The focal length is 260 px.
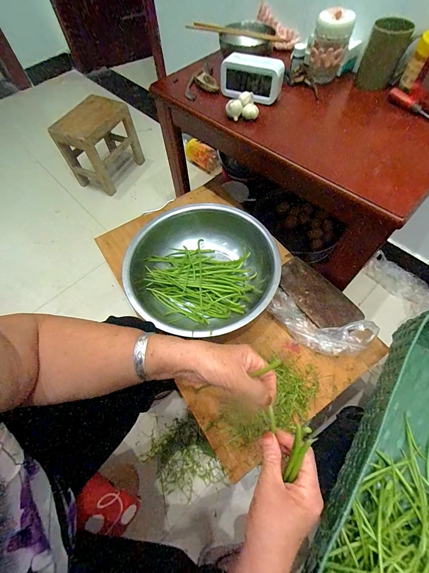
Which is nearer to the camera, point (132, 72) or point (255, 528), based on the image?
point (255, 528)

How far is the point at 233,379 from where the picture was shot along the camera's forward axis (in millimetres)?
285

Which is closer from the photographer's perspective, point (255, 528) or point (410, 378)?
point (255, 528)

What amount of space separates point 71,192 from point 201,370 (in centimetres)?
125.6

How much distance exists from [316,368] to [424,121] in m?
0.559

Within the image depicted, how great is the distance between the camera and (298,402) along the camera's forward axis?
1.639ft

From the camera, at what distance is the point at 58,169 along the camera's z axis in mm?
1149

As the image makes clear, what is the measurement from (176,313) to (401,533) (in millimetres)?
535

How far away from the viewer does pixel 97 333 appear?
0.325 metres

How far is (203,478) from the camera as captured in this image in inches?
26.21

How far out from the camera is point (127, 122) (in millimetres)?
1064

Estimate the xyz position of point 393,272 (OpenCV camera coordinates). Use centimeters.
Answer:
(59.8, -4.6, 87.1)

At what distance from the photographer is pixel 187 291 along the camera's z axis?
59.9cm

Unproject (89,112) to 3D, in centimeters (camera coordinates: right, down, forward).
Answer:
(-46.3, -64.4, 96.6)

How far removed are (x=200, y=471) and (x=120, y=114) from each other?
1237 mm

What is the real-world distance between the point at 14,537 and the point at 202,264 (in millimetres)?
512

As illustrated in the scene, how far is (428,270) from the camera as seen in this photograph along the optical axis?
83.7cm

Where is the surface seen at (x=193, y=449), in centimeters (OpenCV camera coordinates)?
(-5.6, 43.5, 69.6)

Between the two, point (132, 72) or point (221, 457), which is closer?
point (221, 457)

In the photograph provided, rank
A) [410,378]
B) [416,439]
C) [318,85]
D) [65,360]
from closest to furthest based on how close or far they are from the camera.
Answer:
[65,360]
[416,439]
[410,378]
[318,85]

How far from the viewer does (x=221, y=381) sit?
286 millimetres

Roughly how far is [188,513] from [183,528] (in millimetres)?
30

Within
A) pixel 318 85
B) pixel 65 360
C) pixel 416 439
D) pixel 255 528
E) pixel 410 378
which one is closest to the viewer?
pixel 255 528
